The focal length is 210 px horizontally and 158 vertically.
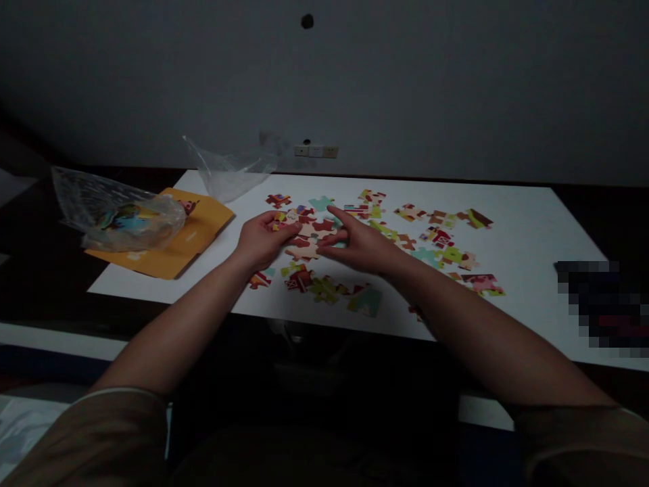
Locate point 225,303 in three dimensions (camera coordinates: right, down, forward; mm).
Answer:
(-149, 119, 295)

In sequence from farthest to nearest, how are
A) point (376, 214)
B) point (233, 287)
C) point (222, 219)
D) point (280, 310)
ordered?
1. point (376, 214)
2. point (222, 219)
3. point (280, 310)
4. point (233, 287)

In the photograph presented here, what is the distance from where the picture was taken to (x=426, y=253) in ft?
1.382

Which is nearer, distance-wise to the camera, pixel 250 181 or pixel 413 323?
pixel 413 323

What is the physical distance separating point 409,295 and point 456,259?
0.144 m

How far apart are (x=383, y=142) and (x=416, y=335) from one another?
1.296m

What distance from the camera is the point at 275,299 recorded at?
344 millimetres

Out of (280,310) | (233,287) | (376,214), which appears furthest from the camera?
(376,214)

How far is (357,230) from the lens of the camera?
337 mm

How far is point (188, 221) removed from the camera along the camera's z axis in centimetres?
35.5

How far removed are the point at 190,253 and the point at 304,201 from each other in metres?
0.280

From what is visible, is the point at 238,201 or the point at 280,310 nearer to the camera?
the point at 280,310

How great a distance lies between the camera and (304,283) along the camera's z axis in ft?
1.192

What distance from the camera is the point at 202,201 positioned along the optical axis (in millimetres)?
386

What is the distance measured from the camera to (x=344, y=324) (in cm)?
33.6

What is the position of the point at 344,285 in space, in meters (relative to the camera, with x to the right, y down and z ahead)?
(0.031, 0.093, 0.367)

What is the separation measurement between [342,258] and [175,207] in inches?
10.47

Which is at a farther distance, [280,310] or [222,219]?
[222,219]

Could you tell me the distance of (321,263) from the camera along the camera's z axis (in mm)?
389

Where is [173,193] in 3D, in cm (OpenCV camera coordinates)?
(-31.6, -13.9, 38.9)

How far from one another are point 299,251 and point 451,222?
323 mm

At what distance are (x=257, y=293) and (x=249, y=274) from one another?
0.164ft

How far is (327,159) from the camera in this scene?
50.61 inches
